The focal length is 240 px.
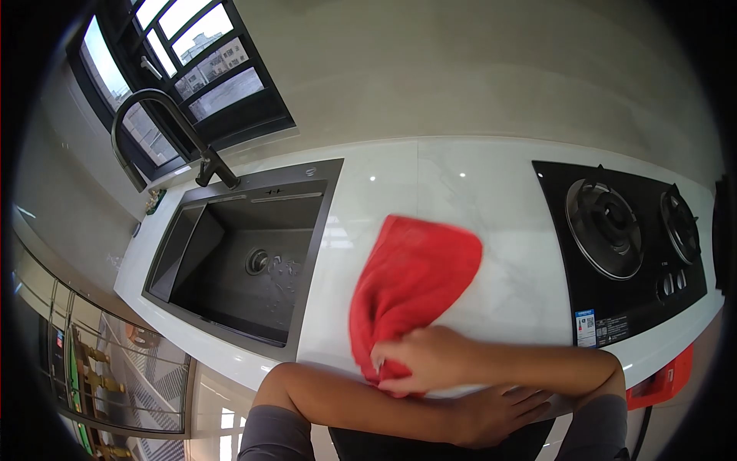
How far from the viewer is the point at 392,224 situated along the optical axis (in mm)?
402

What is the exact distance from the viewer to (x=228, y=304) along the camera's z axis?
713 millimetres

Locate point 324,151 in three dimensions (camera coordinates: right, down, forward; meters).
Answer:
(-0.128, -0.223, 0.596)

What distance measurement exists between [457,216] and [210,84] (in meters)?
0.806

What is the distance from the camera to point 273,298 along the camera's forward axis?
679mm

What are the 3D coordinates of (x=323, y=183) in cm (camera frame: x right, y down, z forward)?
(-11.7, -12.2, 54.5)

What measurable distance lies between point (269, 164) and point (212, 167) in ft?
0.583

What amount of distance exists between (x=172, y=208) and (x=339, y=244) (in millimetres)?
889

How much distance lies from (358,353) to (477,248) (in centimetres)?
23.7

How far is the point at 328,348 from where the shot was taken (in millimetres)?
332

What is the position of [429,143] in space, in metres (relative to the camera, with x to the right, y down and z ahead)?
(0.134, -0.215, 0.515)

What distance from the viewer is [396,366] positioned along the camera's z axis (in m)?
0.261

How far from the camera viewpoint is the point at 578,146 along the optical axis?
0.426 meters

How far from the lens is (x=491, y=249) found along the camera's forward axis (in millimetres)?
355

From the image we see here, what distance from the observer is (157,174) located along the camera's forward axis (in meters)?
0.907

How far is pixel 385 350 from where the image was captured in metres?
0.252

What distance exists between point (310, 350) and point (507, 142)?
1.982 ft

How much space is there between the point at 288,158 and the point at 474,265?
559mm
